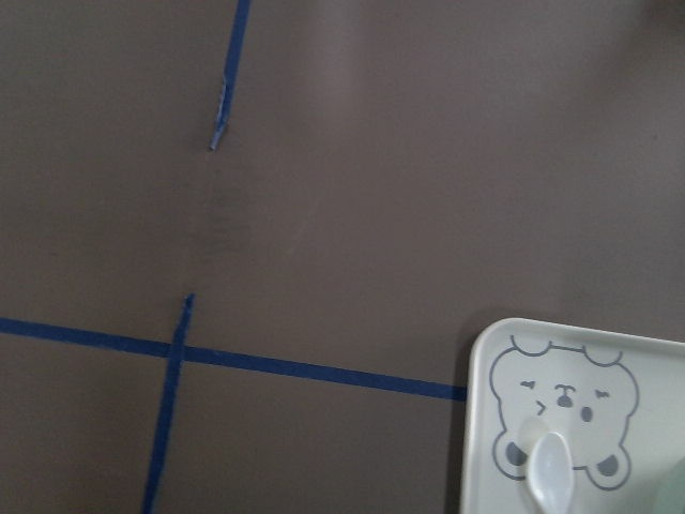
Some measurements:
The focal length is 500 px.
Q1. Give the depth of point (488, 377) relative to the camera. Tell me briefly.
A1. It's about 35.7 cm away.

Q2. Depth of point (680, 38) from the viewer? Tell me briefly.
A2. 42.6 cm or so.

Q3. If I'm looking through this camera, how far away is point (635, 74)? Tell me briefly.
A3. The depth is 41.5 cm.

